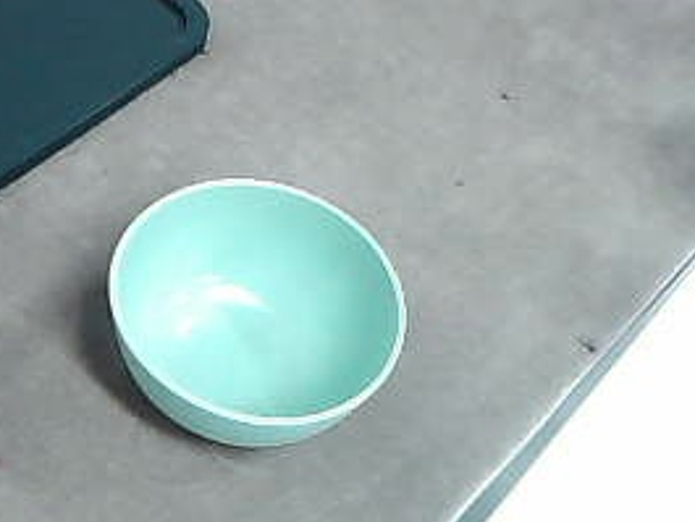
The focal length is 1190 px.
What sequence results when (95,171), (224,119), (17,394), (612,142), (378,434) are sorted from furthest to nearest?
1. (612,142)
2. (224,119)
3. (95,171)
4. (378,434)
5. (17,394)

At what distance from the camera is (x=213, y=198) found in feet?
1.67

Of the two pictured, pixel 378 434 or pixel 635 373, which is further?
pixel 635 373

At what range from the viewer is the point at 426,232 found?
0.59 m

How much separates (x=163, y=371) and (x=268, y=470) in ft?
0.20

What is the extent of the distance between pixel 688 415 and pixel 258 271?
20.6 cm

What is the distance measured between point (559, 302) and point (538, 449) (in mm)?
83

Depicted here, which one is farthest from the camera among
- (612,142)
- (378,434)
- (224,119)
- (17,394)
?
(612,142)

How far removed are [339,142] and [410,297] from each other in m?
0.10

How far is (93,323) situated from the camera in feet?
1.66

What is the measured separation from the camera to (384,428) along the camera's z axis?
20.18 inches

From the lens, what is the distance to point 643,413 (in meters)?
0.55

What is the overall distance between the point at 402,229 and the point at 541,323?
0.262 ft

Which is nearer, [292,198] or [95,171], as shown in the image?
[292,198]

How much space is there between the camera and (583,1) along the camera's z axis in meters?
0.73

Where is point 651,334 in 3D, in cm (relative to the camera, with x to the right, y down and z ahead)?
(14.2, 3.5, 58.2)

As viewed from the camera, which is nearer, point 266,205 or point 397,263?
point 266,205

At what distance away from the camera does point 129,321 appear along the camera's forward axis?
474 millimetres

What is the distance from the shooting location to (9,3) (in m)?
0.60

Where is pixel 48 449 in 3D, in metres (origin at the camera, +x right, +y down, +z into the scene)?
(-0.119, 0.075, 0.462)

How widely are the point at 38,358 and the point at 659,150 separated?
35.7cm

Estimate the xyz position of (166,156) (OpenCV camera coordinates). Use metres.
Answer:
(-0.088, -0.051, 0.576)

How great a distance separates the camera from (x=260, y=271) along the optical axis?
0.53 metres
